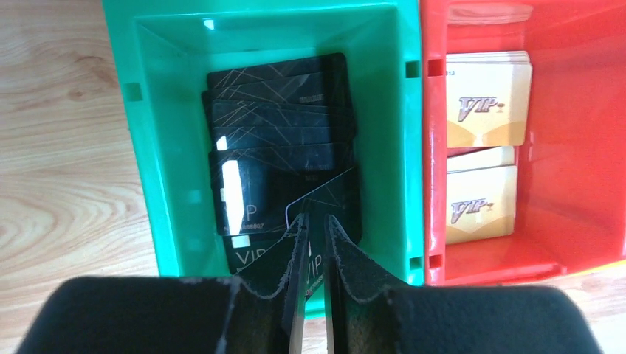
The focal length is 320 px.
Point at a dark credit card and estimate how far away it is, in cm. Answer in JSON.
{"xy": [333, 199], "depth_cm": 19.9}
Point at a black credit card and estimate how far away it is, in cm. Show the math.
Position in the image: (331, 62)
Edge pixels: (206, 81), (344, 60)
Size in the image = √((344 − 206)² + (81 − 60)²) = 140 px
Physical size ≈ 8.3 cm
Distance from the camera = focal length × physical size ÷ size in the image = 320 × 8.3 ÷ 140 = 19.0 cm
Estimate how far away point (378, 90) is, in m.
0.16
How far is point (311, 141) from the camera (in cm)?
19.7
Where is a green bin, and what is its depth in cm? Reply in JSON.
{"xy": [179, 40], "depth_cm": 14.5}
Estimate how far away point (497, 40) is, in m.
0.21
